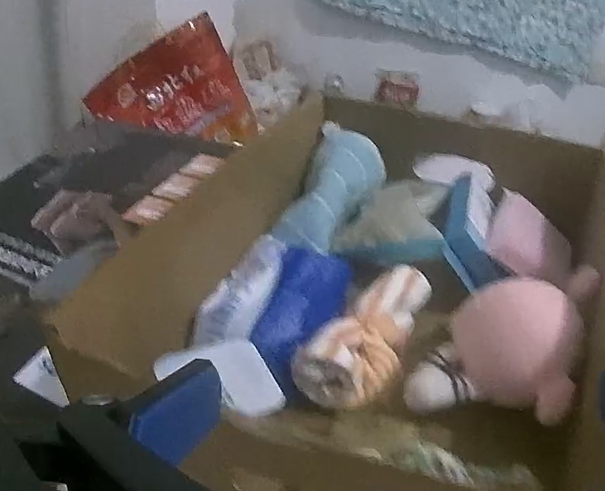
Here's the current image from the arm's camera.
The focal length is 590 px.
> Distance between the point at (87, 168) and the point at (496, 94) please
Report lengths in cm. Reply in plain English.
Taking depth into account, the point at (87, 168) and the point at (496, 94) are 147.1 cm apart.
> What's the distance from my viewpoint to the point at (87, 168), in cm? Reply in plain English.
The depth of the point at (87, 168) is 78.4 cm.
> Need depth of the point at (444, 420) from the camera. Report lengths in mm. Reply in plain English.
The point at (444, 420) has a depth from the camera of 356 mm.
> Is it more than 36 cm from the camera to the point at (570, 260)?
yes
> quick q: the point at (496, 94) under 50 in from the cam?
no
